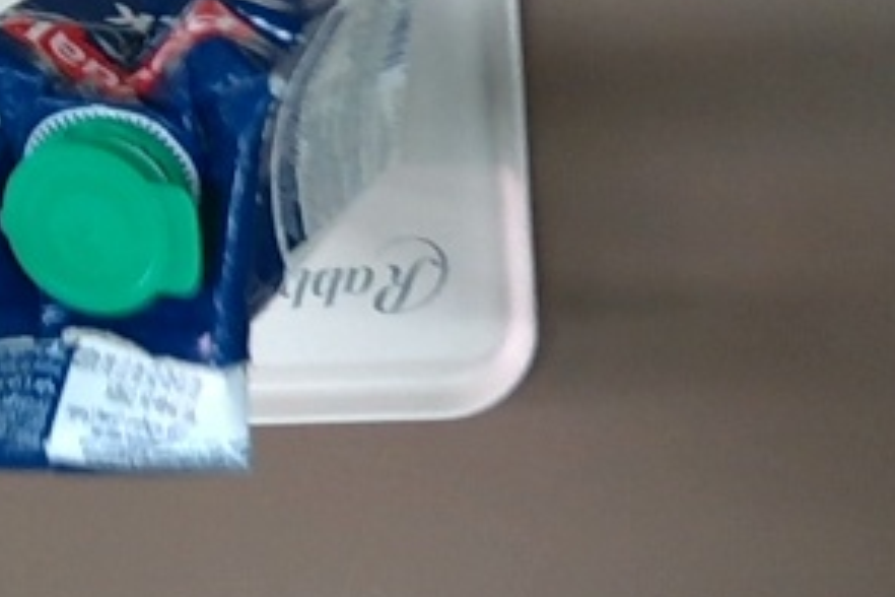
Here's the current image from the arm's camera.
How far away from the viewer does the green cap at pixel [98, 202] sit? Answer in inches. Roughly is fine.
approximately 8 in
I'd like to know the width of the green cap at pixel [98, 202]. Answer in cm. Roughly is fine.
approximately 3 cm
